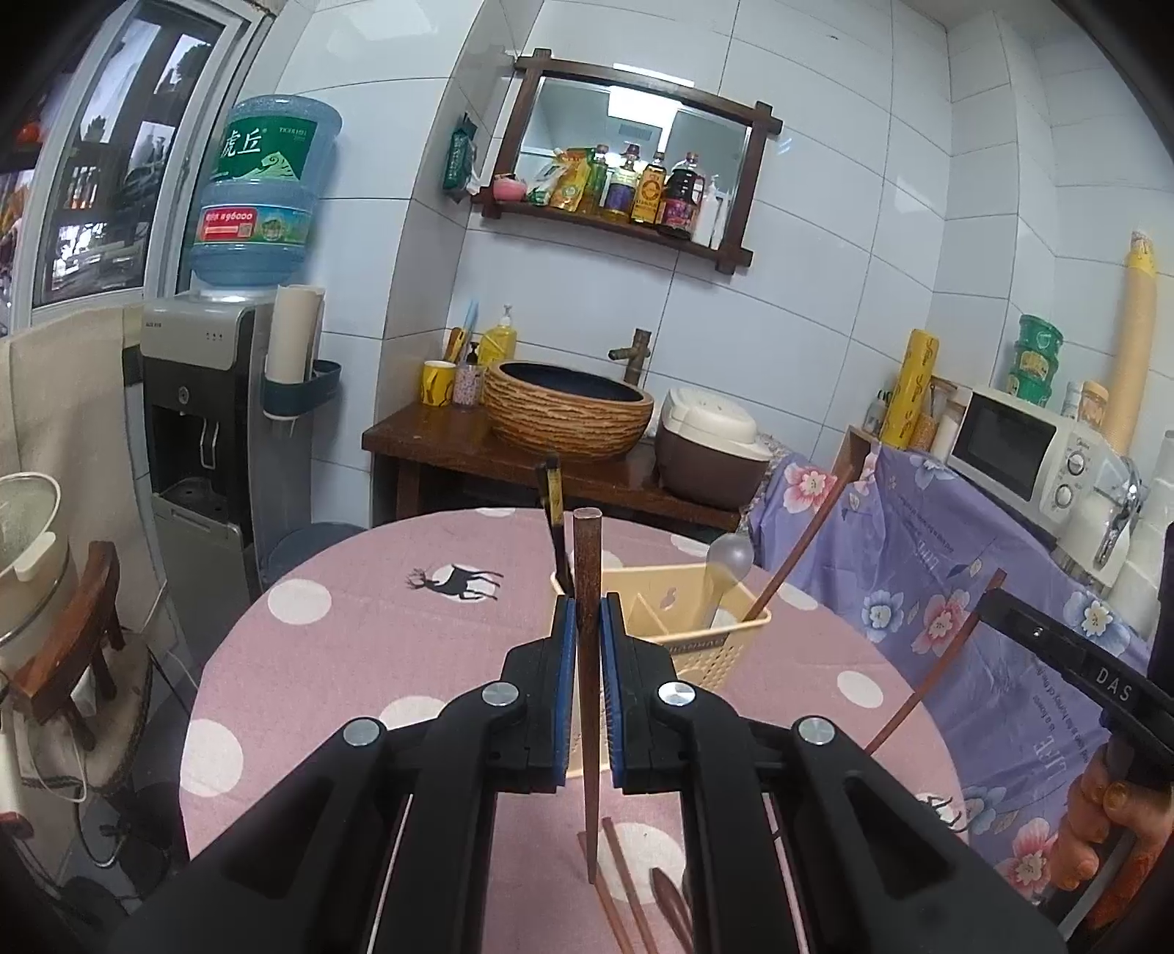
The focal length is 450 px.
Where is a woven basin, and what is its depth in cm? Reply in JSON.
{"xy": [569, 412], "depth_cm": 84.7}
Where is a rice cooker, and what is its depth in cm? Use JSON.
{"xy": [706, 448], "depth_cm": 81.1}
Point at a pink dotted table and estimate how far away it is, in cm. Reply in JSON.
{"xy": [352, 646], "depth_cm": 35.6}
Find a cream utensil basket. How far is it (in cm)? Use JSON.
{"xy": [722, 643], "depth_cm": 27.3}
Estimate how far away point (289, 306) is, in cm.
57.8
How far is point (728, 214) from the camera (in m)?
1.03
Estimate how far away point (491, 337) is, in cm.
113.1
